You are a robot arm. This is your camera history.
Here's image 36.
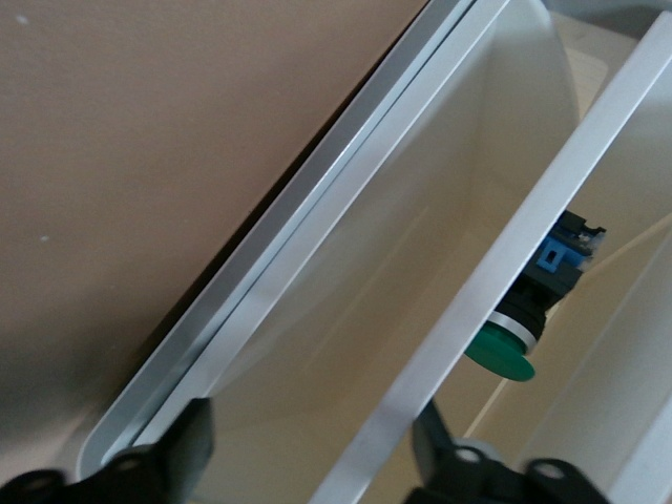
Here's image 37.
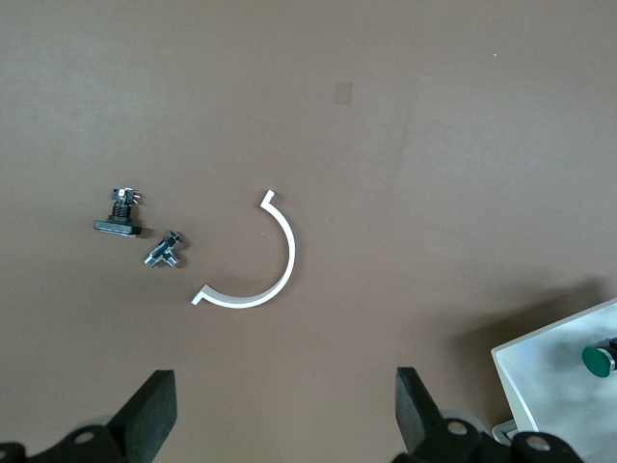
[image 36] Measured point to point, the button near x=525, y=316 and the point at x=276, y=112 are 5.9 inches apart.
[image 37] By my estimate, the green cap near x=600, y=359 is 19.0 inches from the camera.
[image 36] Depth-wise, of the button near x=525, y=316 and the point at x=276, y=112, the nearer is the point at x=276, y=112.
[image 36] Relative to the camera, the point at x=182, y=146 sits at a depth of 4.6 inches.
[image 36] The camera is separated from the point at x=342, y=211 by 6.6 inches.
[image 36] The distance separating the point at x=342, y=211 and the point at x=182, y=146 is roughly 2.8 inches.
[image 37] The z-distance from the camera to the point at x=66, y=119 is 19.5 inches.
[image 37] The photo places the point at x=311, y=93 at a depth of 19.8 inches.
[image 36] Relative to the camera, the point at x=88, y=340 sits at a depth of 5.3 inches.
